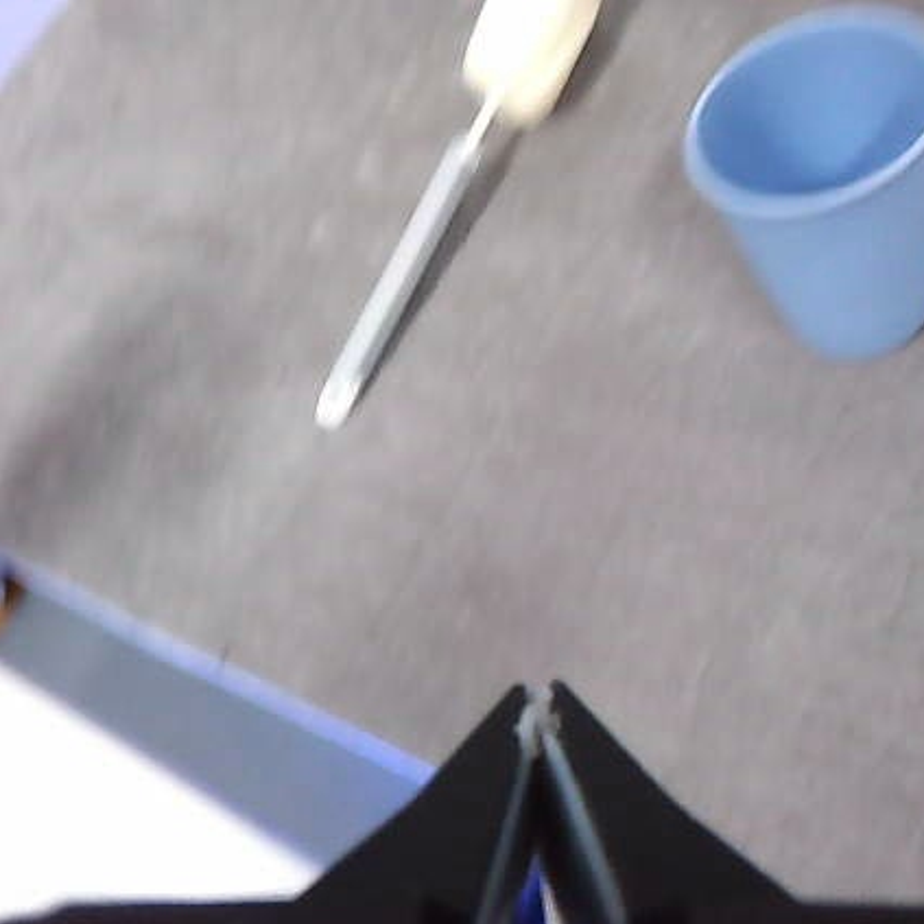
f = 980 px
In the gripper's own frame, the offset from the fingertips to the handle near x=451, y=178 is 1.8 inches to the left, 2.1 inches up and 17.0 inches forward.
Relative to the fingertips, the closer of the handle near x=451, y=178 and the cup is the cup.
